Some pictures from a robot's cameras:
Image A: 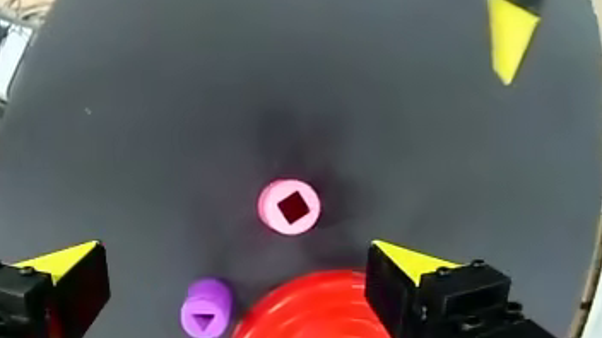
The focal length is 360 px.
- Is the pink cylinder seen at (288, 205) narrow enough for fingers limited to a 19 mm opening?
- no
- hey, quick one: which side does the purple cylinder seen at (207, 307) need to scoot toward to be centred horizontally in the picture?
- right
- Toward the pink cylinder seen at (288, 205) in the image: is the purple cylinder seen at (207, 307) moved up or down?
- up
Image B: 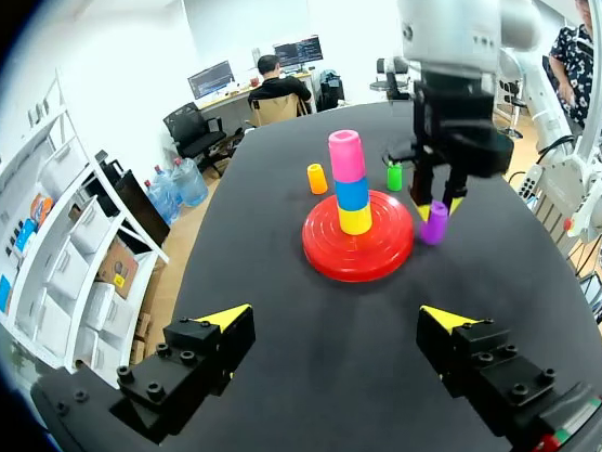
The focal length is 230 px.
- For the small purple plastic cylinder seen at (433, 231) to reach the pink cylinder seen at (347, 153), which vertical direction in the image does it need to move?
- up
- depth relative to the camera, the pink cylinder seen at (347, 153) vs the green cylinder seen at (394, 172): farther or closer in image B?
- closer
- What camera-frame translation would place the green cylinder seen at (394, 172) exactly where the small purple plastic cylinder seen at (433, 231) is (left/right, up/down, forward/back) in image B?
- right: 32 mm, down: 104 mm and back: 93 mm
